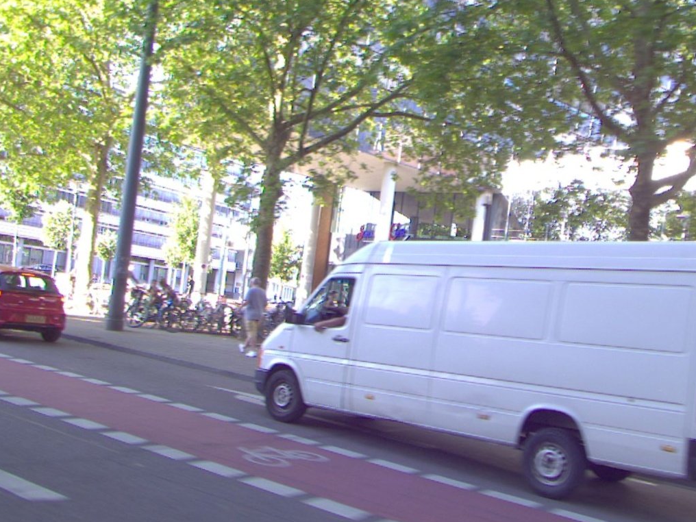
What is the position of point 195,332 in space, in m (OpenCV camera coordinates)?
(-4.57, 2.15, 21.68)

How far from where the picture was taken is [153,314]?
21556 mm

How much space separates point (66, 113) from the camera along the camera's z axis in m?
34.0

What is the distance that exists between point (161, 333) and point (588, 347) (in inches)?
628

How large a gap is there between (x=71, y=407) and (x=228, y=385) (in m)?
4.11

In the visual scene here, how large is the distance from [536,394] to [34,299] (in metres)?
12.0

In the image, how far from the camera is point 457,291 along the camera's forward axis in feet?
25.0

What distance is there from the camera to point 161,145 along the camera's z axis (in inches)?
1458

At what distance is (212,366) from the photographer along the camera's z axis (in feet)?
46.2

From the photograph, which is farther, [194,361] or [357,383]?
[194,361]

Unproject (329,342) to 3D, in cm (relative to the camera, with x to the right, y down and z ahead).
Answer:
(-22, 101, 875)

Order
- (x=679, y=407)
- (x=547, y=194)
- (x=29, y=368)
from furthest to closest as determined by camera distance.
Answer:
(x=547, y=194) > (x=29, y=368) > (x=679, y=407)

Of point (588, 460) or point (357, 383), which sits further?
point (357, 383)

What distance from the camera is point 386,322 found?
817 cm

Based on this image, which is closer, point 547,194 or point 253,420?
point 253,420

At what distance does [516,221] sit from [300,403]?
4342cm

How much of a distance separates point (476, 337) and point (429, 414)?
103cm

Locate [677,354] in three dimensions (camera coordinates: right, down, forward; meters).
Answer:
(2.99, 0.80, 5.74)

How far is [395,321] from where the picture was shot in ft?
26.5

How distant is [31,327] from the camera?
15.3 m

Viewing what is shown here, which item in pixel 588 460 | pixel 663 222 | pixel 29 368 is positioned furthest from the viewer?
pixel 663 222

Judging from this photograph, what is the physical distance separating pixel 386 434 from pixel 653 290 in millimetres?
4372

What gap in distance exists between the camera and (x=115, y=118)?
87.2ft
